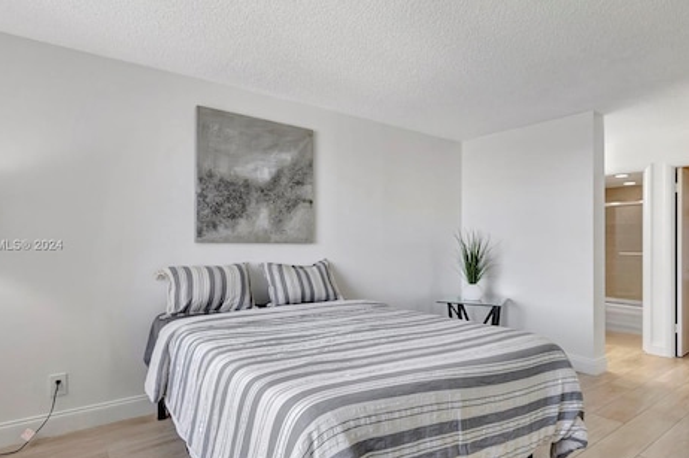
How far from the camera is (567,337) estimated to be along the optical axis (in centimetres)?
377

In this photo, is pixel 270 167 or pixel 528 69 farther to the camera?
pixel 270 167

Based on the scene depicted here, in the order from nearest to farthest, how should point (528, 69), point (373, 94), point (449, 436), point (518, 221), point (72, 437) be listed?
point (449, 436) < point (72, 437) < point (528, 69) < point (373, 94) < point (518, 221)

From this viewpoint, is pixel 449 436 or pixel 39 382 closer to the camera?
pixel 449 436

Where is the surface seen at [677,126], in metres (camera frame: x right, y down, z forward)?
(3.12, -0.96, 3.82)

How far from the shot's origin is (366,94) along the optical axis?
3.36 metres

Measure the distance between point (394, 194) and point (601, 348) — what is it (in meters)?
2.41

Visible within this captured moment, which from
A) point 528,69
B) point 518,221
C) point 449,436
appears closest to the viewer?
point 449,436

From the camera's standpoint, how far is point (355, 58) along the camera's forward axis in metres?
2.73

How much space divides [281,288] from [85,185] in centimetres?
144

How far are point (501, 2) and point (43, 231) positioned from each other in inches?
113

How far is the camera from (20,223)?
2.44 meters

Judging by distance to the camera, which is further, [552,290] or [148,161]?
[552,290]

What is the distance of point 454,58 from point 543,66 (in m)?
0.64

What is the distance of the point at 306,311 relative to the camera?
2728mm

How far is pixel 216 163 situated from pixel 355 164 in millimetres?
1350

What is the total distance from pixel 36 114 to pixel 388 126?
2.88 meters

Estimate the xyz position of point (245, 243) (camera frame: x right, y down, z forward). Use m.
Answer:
(-0.79, 0.12, 3.25)

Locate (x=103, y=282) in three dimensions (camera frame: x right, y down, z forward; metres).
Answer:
(-1.57, 0.35, 2.66)

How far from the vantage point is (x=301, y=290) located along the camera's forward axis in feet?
10.2

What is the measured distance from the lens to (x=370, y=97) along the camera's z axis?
3433 millimetres

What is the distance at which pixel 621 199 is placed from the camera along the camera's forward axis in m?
6.41

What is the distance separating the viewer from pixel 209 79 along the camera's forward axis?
10.2ft
